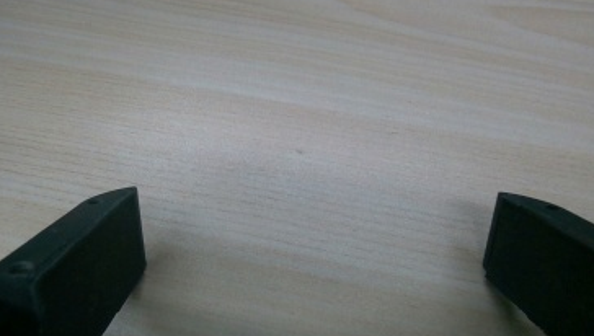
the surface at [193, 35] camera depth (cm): 10
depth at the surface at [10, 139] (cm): 8
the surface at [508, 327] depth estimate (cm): 6
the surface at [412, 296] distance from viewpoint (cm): 6
